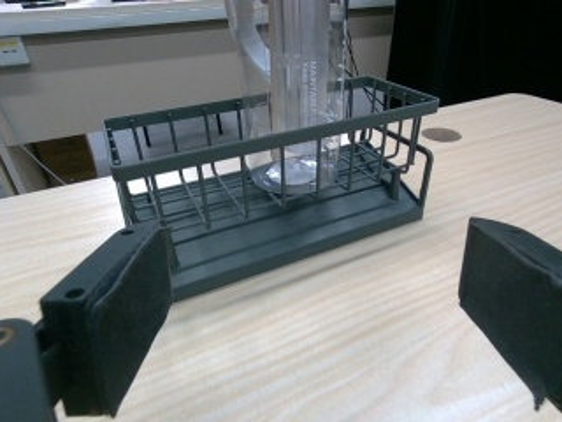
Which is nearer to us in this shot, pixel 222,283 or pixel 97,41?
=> Pixel 222,283.
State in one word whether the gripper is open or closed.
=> Open
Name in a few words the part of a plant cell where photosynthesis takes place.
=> The chloroplast
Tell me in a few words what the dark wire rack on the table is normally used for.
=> Holding and organizing items
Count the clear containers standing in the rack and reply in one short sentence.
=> There is one clear container in the rack.
